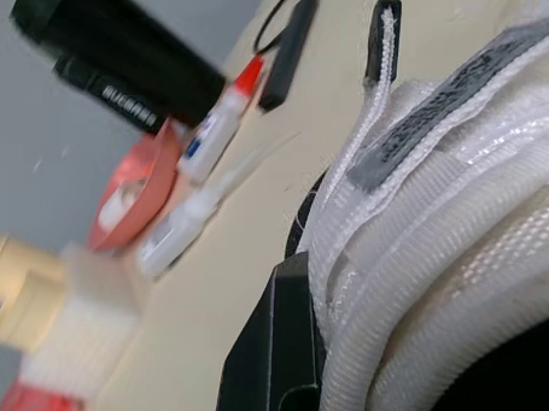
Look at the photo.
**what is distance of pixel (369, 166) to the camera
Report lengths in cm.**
6.6 centimetres

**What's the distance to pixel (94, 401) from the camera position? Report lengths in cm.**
33.3 centimetres

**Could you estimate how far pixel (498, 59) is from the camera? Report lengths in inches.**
2.4 inches

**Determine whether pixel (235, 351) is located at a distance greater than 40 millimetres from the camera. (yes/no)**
yes

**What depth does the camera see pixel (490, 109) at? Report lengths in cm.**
5.9 centimetres

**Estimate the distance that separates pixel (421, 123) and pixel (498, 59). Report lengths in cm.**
1.3 centimetres

